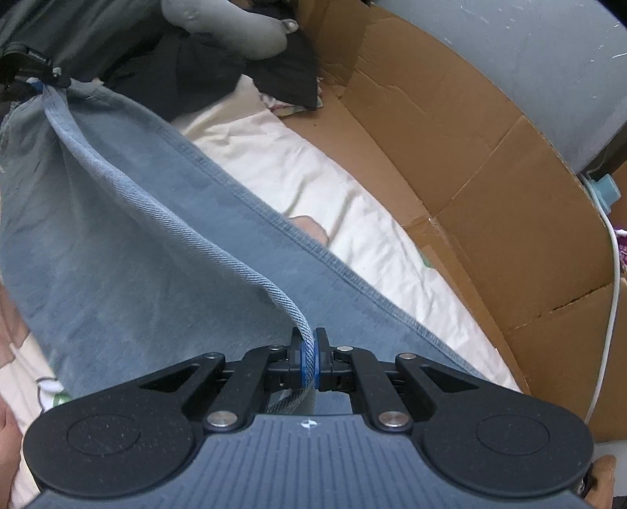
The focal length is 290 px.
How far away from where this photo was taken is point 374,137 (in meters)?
0.467

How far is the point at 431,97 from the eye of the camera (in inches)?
13.10

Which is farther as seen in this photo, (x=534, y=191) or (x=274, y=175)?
(x=274, y=175)

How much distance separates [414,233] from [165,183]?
34.3 centimetres

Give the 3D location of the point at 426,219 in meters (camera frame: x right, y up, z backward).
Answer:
(0.174, 0.071, -0.417)

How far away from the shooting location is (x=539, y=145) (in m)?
0.225

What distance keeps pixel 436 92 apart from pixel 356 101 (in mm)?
183

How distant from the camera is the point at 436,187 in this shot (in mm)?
390

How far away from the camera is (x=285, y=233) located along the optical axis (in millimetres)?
327

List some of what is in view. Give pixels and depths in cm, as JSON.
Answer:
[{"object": "smooth cream cloth sheet", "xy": [313, 184], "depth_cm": 36.9}]

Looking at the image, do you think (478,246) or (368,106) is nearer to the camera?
(478,246)

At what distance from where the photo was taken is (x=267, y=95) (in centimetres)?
40.8

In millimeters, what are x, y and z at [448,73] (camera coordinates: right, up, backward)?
(180, 252, -291)

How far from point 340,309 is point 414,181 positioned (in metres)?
0.250

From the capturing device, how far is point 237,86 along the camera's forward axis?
362mm

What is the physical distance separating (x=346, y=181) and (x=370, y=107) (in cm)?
17.9

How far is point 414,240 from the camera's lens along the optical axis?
1.299 feet

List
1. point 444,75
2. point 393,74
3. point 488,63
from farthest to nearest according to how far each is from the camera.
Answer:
point 393,74
point 444,75
point 488,63
